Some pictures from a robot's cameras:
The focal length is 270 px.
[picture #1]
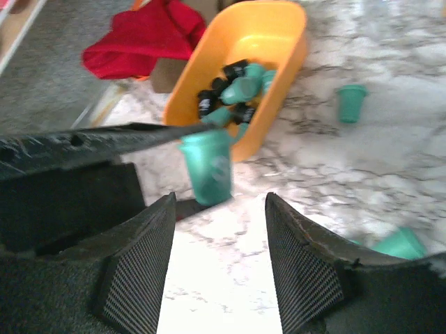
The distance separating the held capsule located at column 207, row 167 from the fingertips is three centimetres.
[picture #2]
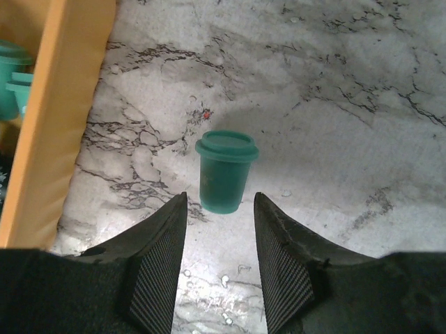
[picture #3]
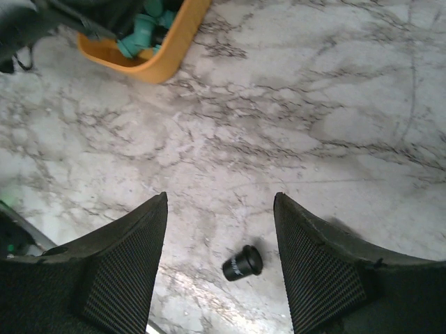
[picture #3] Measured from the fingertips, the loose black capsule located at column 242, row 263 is nineteen centimetres away.
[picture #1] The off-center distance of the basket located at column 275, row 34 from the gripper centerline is nine centimetres right.
